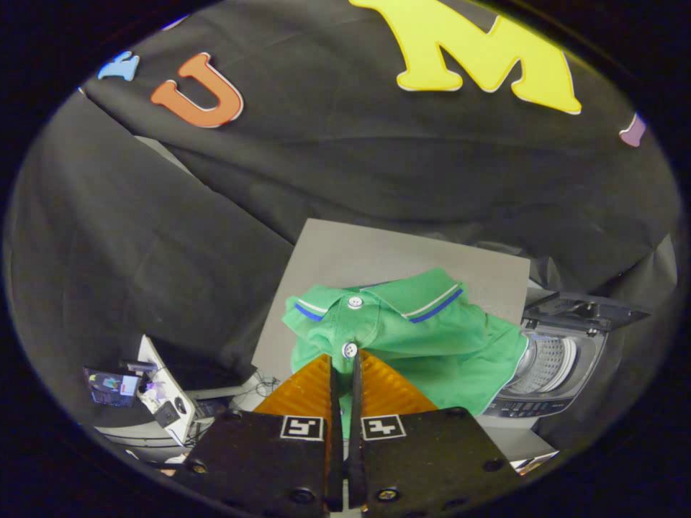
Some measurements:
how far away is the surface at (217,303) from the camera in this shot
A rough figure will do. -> approximately 108 cm
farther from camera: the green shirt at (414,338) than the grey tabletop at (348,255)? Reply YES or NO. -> NO
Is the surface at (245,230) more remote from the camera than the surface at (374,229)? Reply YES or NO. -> YES
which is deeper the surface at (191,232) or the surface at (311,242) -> the surface at (191,232)
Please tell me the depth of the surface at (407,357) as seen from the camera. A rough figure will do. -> approximately 13 cm
